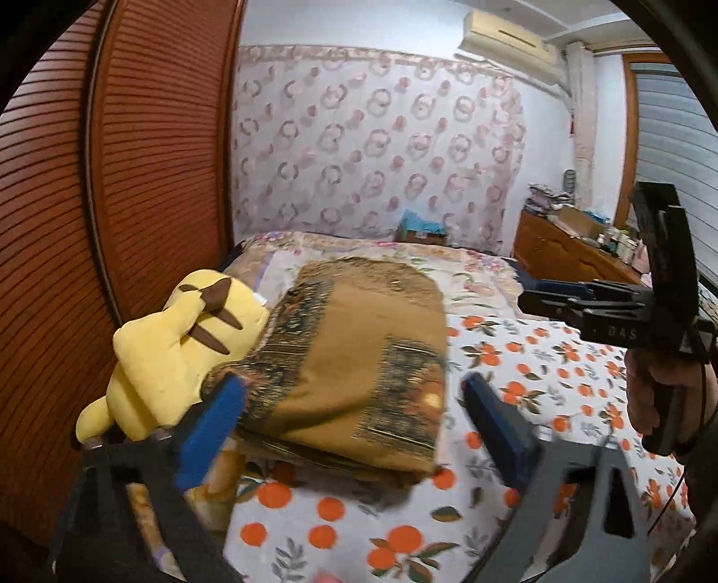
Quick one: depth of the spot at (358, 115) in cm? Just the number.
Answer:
161
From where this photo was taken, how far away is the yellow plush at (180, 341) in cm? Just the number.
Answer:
36
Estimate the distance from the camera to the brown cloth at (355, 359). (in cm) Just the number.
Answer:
21
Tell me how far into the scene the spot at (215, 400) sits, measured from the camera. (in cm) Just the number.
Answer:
8
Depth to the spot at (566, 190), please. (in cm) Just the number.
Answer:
168
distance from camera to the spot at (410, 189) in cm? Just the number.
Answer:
185
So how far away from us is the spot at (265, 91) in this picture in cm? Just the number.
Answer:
151
